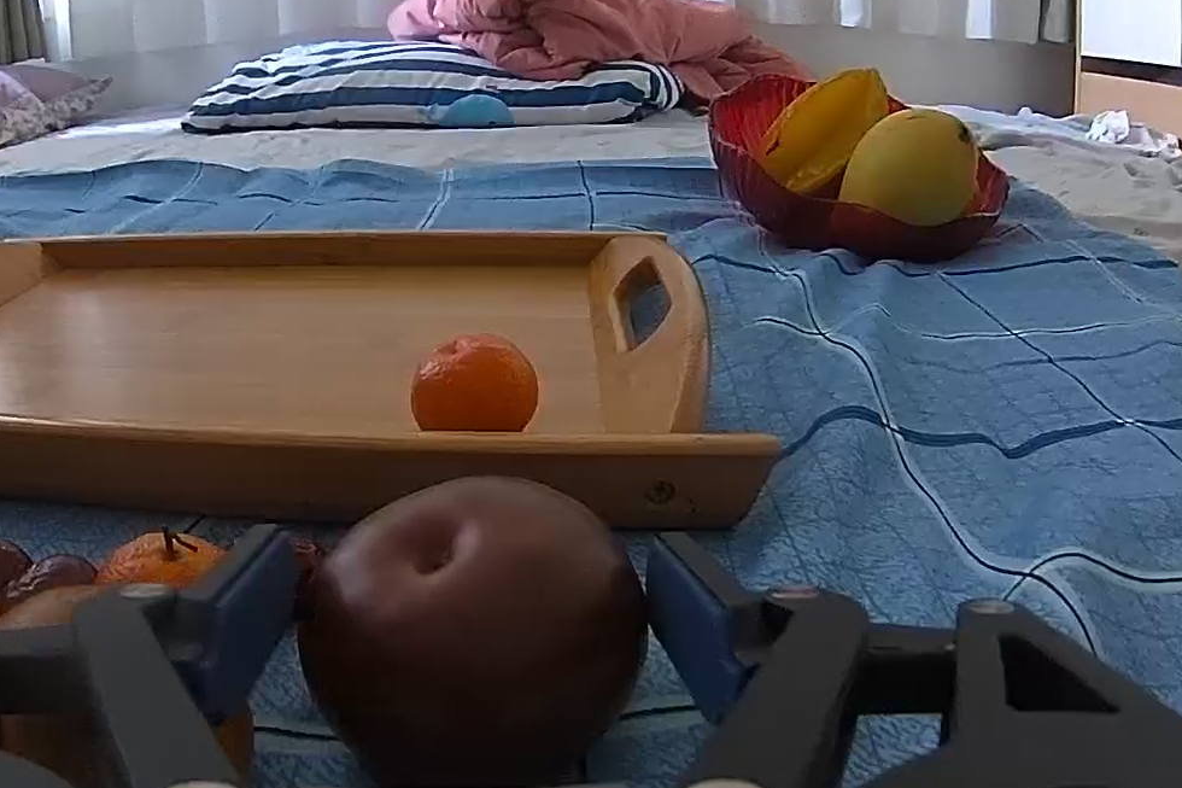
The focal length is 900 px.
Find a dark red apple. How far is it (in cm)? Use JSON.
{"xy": [474, 630], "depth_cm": 11.5}
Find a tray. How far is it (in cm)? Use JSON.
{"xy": [186, 374], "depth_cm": 33.5}
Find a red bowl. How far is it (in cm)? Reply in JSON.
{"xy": [802, 222], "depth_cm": 52.9}
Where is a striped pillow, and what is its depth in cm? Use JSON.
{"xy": [333, 81], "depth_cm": 126.5}
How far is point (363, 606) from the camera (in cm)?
12.1
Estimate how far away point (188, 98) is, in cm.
182.7
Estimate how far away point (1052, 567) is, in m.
0.168
